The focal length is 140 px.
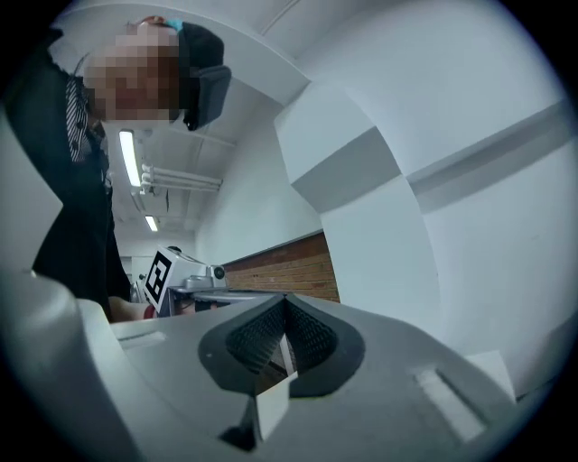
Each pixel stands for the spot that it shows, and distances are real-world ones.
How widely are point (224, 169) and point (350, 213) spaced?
2.13 m

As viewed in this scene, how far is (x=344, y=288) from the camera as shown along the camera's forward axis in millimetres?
568

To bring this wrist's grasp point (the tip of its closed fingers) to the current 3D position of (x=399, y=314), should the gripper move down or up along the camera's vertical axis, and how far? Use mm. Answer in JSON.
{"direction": "down", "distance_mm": 266}

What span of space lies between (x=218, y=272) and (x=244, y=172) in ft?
4.98

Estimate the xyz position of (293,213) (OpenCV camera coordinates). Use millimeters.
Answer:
(34, -108, 880)

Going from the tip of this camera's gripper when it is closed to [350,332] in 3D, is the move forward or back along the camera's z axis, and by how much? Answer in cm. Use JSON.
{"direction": "back", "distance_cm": 4.9}

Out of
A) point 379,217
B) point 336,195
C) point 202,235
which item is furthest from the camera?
point 202,235

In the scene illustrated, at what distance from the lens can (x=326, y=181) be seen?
53.8 centimetres

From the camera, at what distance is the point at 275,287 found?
1.22 m

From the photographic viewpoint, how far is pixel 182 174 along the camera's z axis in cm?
166.4

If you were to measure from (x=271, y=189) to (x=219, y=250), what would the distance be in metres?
1.48

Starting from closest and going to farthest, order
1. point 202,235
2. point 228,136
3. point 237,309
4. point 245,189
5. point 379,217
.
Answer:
point 237,309 < point 379,217 < point 245,189 < point 228,136 < point 202,235

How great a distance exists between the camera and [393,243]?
16.75 inches

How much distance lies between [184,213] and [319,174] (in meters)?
3.95

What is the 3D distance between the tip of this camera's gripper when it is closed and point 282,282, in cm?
113.1

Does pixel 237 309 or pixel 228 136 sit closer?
pixel 237 309

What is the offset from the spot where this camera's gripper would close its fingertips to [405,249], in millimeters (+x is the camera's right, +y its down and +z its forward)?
(423, 16, 284)

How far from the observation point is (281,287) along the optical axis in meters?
1.17

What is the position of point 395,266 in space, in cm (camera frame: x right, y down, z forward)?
(39.3, 13.4, 41.6)

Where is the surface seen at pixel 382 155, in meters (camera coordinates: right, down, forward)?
(0.330, -0.260, 0.386)

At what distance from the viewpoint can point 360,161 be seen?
42.9cm

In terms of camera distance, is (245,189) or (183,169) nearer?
(245,189)

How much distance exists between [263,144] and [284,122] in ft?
2.02

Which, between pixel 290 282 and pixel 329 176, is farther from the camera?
pixel 290 282

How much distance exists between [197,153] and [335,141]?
2.24 m

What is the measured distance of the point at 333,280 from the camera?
812mm

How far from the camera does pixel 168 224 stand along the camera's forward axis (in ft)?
11.17
